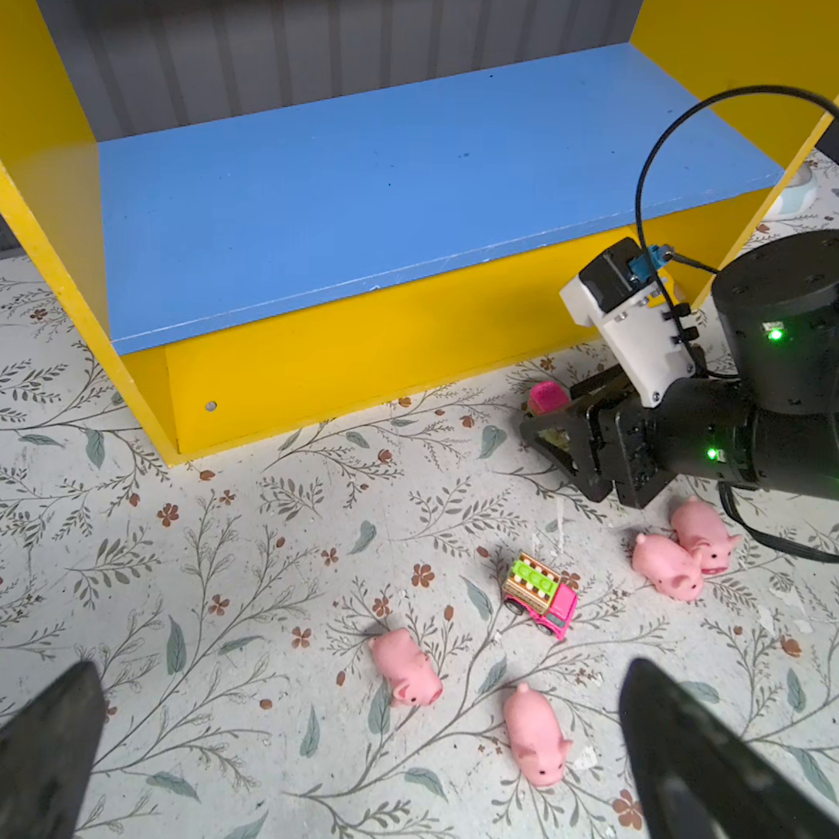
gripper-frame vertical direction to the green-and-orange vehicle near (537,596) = Down.
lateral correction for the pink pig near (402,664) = Right.
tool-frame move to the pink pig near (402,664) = 3 cm to the right / 19 cm down / 15 cm forward.
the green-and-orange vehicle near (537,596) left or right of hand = Right.
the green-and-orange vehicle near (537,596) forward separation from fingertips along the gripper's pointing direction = 18 cm.
